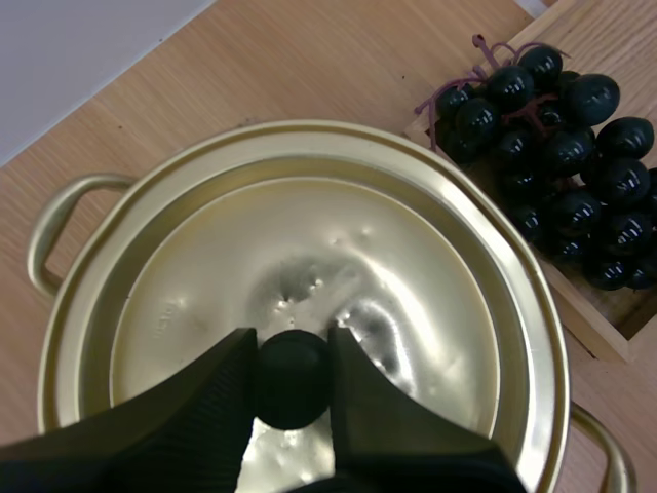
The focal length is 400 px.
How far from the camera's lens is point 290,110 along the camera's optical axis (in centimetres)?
24.0

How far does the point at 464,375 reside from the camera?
0.139 metres

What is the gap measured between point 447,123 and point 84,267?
17.1 centimetres

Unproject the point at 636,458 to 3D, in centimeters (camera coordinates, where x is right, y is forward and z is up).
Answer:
(15.8, 20.8, -11.2)

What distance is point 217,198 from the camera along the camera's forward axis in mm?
144

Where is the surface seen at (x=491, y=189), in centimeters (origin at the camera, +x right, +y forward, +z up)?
(8.1, 20.7, 2.9)

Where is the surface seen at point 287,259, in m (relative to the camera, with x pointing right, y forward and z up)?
(-0.017, 0.142, -0.005)

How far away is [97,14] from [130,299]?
212mm

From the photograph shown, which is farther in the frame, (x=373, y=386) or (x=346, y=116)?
(x=346, y=116)

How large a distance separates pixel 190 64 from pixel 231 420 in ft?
0.727

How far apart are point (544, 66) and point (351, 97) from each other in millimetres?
104

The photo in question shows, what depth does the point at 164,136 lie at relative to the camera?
237 millimetres

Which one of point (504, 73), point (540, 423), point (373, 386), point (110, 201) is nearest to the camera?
point (373, 386)

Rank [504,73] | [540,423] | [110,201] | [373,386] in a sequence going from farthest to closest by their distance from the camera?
[110,201] → [504,73] → [540,423] → [373,386]

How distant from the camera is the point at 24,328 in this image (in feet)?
0.719

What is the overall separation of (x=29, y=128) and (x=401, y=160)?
0.749 feet

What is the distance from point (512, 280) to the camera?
14.3cm

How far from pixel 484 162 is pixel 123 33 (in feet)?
0.760

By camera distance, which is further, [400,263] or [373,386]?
[400,263]

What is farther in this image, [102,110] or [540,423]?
[102,110]

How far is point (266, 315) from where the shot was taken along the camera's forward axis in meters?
0.140

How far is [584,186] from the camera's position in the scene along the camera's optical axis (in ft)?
0.571

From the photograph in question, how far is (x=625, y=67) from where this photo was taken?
9.18 inches
